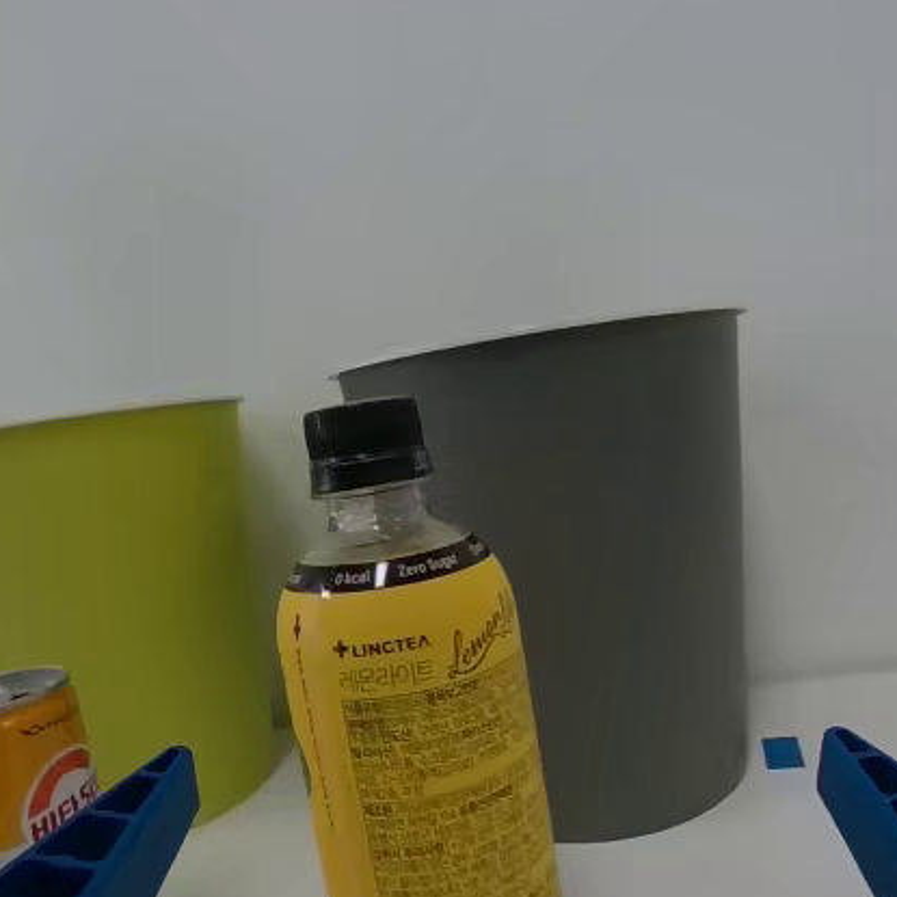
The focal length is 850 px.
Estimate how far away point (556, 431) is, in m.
0.34
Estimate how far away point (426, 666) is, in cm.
19.8
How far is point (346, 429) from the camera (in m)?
0.20
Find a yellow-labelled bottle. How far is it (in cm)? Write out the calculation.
Pixel: (437, 839)
Edges: (312, 812), (542, 774)
Span in pixels = √((542 − 312)² + (812 − 774)²) = 233 px
Actual span ≈ 6.0 cm
Distance = focal length × actual span / span in pixels = 850 × 6.0 / 233 = 21.9 cm
